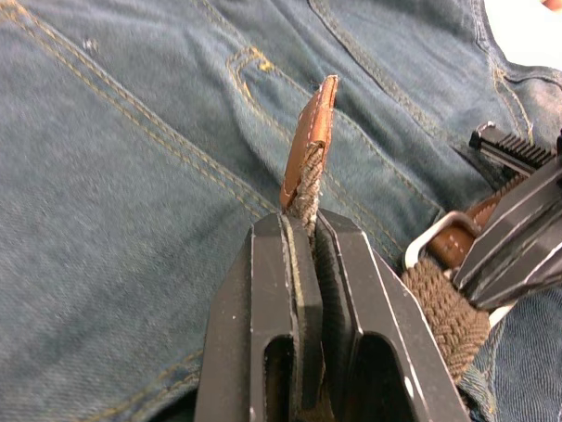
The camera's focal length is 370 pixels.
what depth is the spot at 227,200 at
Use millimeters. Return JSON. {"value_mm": 138}
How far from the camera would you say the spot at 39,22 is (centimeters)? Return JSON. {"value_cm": 15.9}
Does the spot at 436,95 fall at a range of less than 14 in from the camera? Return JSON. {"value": true}
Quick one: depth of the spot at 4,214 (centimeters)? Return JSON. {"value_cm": 11.2}
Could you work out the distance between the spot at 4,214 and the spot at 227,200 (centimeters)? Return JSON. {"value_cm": 7.1}
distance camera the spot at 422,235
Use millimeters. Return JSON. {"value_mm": 144}
